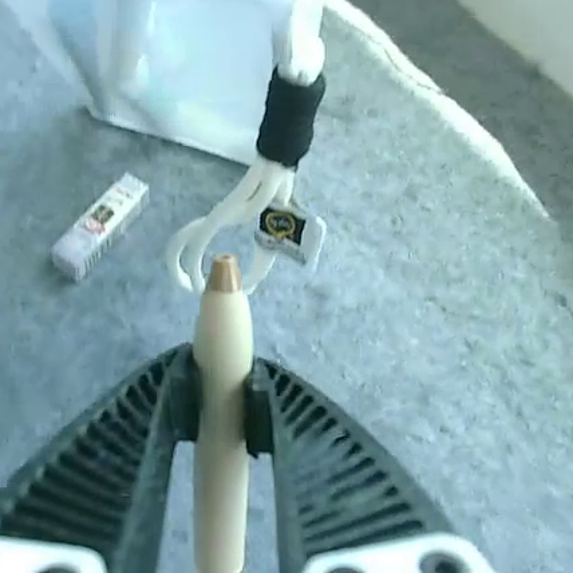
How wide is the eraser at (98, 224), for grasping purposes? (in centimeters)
1.9 cm.
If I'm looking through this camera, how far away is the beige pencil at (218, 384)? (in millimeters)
121 mm.
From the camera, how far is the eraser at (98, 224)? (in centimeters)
28.6 cm.
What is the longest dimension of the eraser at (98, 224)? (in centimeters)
5.9 cm.
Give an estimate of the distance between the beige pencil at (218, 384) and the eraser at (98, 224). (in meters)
0.182 m.
